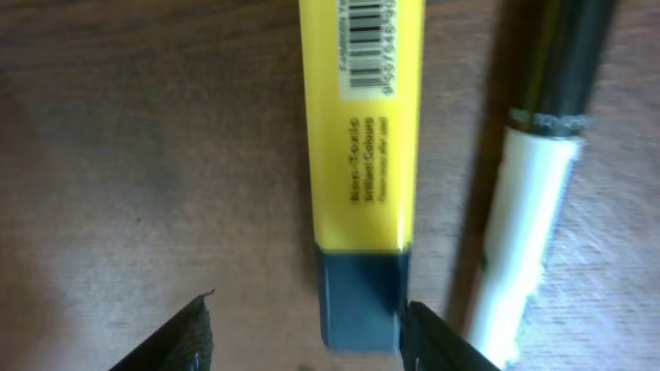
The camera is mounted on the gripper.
The distance from the camera to the point at (450,12) is 9 cm.
Seen from the camera, the point at (45,201) lies at a depth of 12 cm.
Between the point at (591,45) and the point at (418,220), the one that comes first in depth is the point at (591,45).
The point at (45,201) and the point at (450,12) are 13 cm apart.
Measured from the camera, the point at (226,206) is 11 cm away.
The camera is separated from the point at (431,179) by 11 cm.
